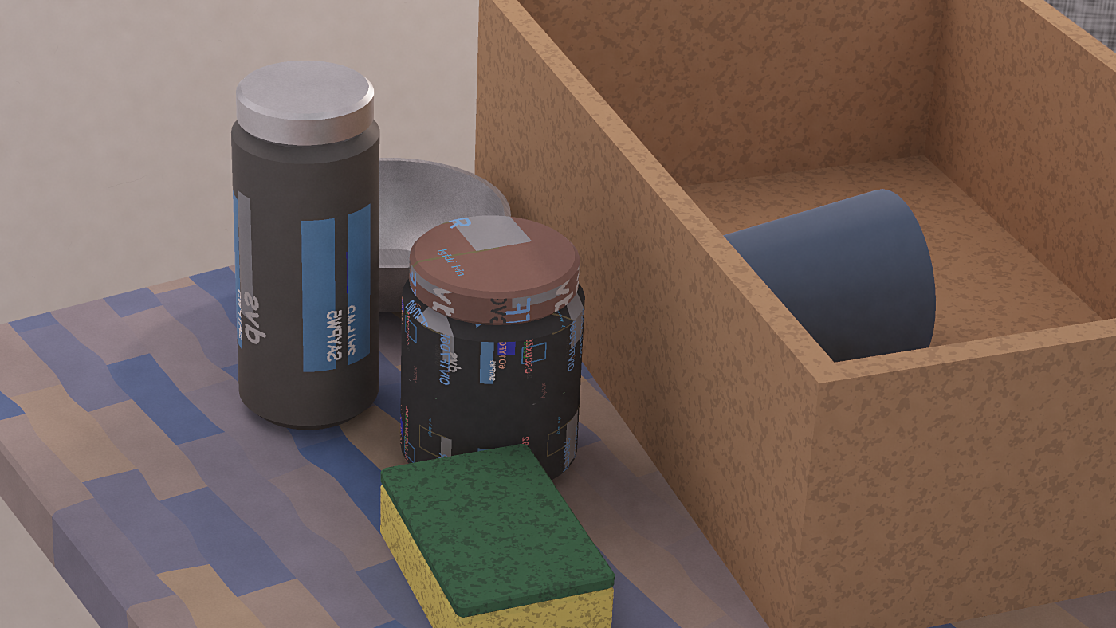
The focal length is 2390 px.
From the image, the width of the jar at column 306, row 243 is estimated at 5.9 centimetres.
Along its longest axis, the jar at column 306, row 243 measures 15.6 centimetres.
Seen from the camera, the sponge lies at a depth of 90.0 centimetres.
